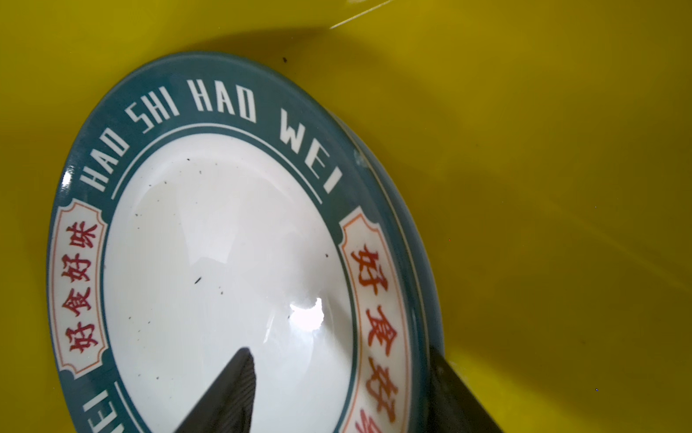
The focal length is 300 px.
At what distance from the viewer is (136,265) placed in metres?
0.157

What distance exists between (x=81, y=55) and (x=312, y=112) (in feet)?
0.304

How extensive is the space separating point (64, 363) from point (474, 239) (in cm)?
21.5

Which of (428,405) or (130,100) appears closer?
(428,405)

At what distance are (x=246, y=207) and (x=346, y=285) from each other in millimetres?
54

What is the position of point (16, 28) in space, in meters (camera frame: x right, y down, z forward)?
(-0.096, -0.052, 0.079)

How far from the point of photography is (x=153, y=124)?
12.8 cm

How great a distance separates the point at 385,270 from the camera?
0.089 meters

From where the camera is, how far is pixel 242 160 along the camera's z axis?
120 mm

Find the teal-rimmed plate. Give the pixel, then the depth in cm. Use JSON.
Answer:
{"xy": [223, 266], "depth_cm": 13.8}

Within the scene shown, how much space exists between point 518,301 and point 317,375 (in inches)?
3.20

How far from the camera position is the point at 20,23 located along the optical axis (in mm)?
77

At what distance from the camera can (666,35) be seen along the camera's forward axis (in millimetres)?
83

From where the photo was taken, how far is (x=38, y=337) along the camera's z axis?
6.18 inches

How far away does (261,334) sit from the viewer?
13.4 cm

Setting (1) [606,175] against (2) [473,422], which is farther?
(1) [606,175]

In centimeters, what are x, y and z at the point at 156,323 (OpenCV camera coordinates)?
(-10.1, 5.3, 15.8)

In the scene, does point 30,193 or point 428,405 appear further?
point 30,193
